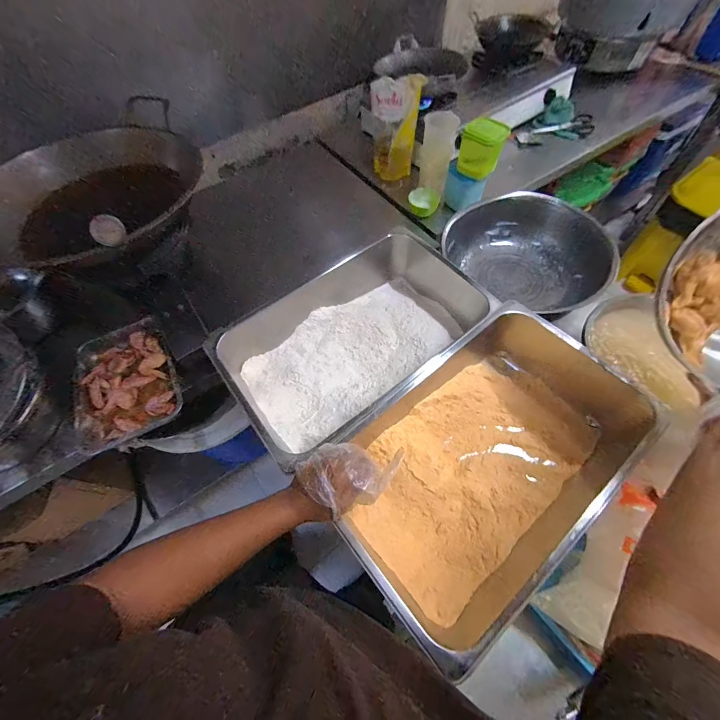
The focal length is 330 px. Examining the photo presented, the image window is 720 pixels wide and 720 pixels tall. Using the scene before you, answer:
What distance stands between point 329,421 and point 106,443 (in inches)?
17.61

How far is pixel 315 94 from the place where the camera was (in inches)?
53.93

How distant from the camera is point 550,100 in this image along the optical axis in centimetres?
112.8

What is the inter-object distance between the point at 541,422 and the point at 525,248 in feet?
1.562

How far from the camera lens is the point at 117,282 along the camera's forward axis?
2.427ft

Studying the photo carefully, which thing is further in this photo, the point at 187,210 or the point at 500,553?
the point at 187,210

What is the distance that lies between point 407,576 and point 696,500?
39.5cm

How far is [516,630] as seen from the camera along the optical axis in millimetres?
529

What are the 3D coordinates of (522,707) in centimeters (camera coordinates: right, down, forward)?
(24.2, 51.8, 48.8)

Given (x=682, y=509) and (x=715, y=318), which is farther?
(x=715, y=318)

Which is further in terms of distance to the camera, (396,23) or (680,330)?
(396,23)

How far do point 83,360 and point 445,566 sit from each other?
867mm

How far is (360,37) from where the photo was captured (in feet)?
4.288

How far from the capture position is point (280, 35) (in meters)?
1.182

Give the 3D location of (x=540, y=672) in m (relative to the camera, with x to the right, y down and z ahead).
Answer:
(0.272, 0.470, 0.492)

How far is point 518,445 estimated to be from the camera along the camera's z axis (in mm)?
660

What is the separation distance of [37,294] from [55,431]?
1.068 feet

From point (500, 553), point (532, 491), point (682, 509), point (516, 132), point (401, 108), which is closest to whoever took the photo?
point (682, 509)

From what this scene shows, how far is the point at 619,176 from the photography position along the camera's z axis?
1.680 meters

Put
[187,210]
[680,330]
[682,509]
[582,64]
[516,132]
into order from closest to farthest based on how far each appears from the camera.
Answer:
[682,509]
[680,330]
[187,210]
[516,132]
[582,64]

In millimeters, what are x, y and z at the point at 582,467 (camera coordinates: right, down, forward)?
(411, 199, 606)

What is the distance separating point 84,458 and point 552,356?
0.979 m

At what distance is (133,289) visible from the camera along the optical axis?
2.479 feet
